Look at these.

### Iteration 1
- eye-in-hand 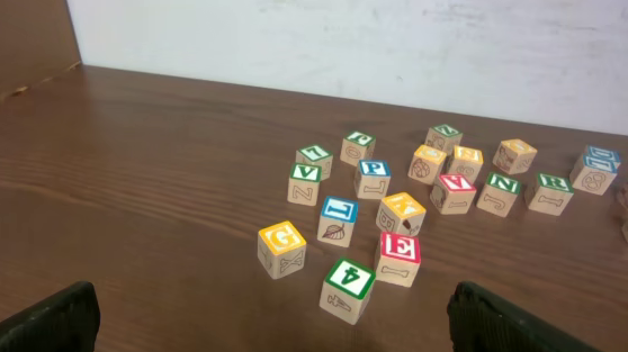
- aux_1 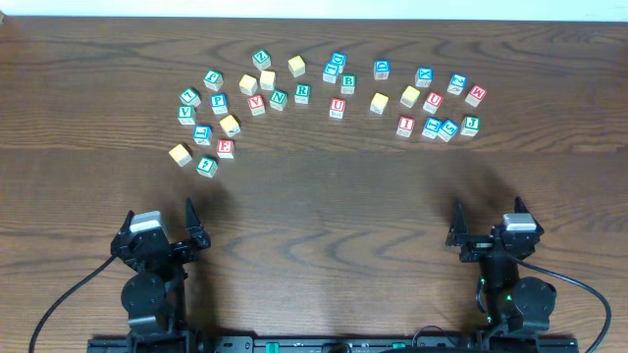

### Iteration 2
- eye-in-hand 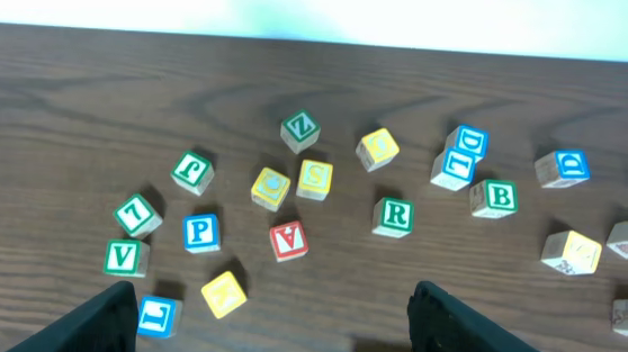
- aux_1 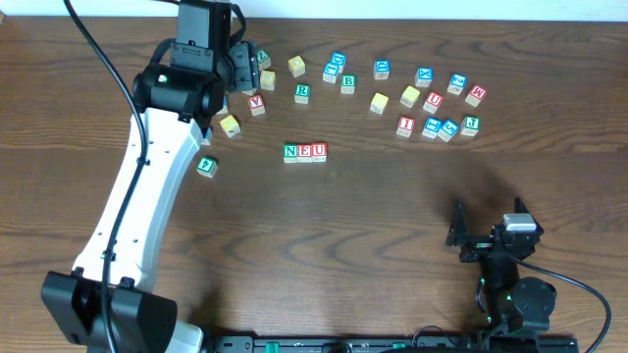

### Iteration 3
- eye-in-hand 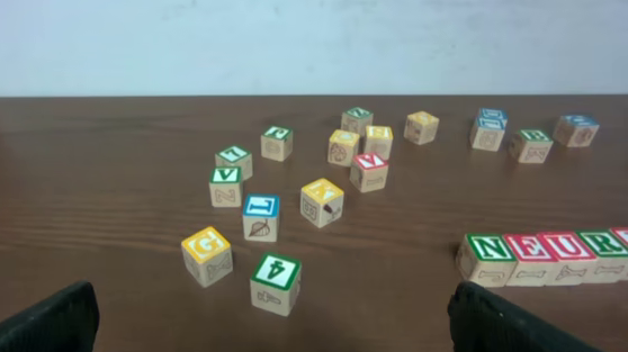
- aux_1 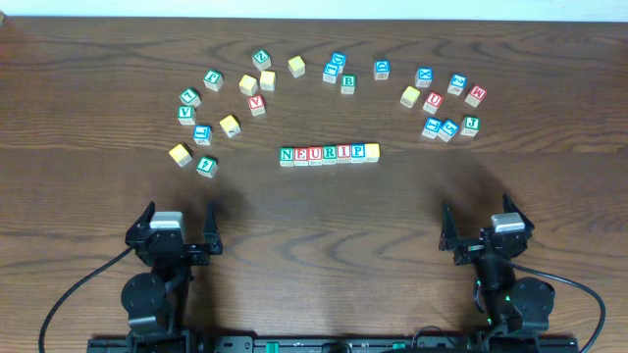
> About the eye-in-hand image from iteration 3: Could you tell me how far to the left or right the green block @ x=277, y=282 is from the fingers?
Right: 0.6 centimeters.
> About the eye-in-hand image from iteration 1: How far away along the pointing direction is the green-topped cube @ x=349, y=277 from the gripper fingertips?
~13.6 centimeters.
